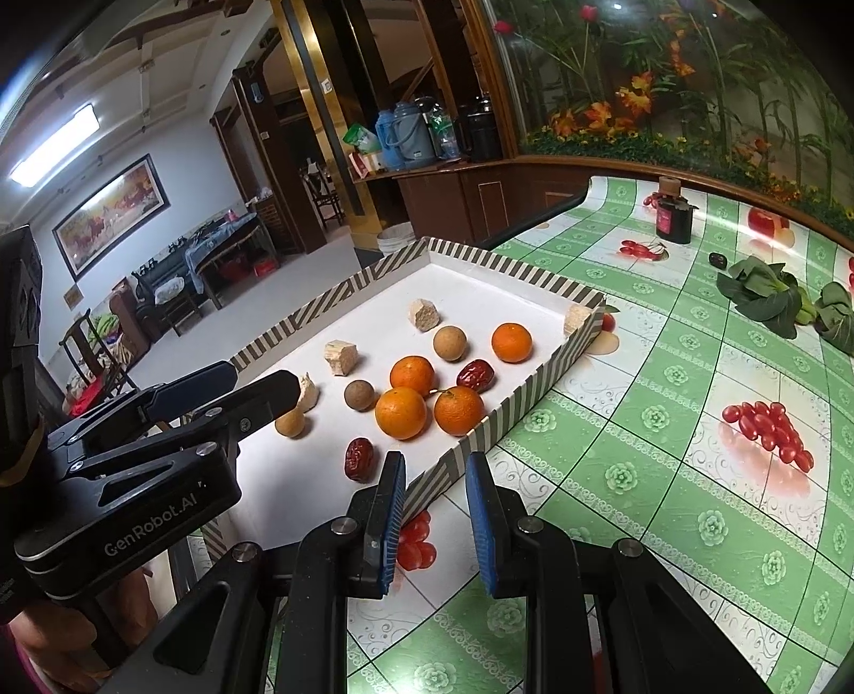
Query: Before the grasp: does the large orange seen at (401, 410) fit within a 60 mm grip aperture?
Result: yep
Query: Determine the physical width of the brown fruit seen at (449, 340). (Unit: millimetres) Number only.
Result: 26
Query: Tell me how far into the scene the wrinkled red date seen at (360, 466) sits, measured from the camera. (Unit: millimetres) Number only.
Result: 197
Query: How far off is the brown fruit seen at (449, 340) from whoever took this picture (millimetres)? Number only.
Result: 247
